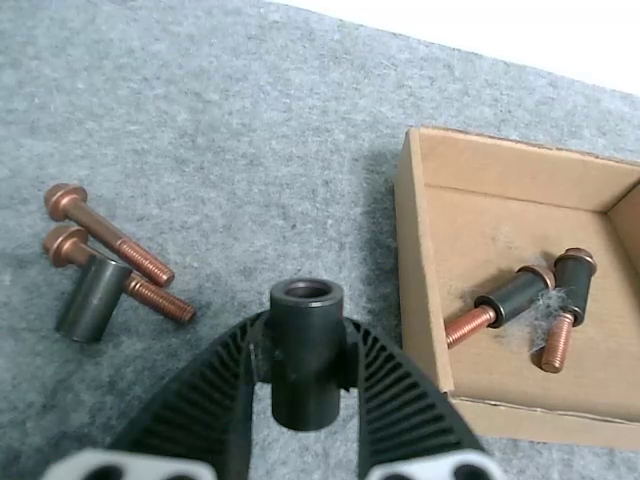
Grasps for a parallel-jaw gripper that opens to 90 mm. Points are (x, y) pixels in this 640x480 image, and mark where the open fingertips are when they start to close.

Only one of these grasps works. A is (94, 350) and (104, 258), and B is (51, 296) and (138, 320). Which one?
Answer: B

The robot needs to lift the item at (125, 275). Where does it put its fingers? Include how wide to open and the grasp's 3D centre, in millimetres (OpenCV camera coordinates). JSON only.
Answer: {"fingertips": [[49, 292], [139, 322]], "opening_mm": 40, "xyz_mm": [-99, 28, 188]}

